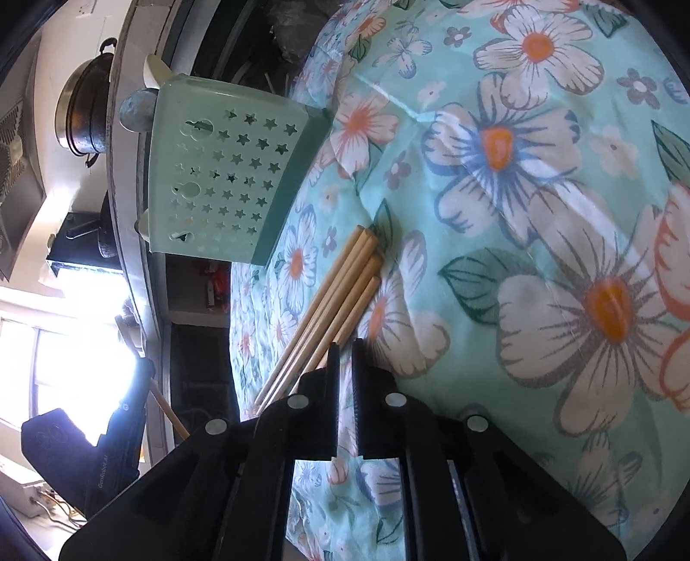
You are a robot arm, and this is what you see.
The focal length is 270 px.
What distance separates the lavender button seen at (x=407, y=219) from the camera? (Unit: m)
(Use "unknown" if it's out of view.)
unknown
